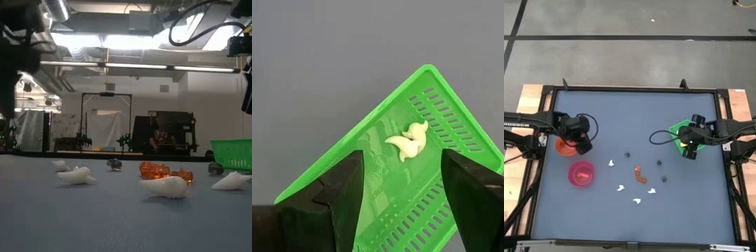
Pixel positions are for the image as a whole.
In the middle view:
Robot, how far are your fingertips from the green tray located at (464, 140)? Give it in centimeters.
11.5 centimetres, roughly.
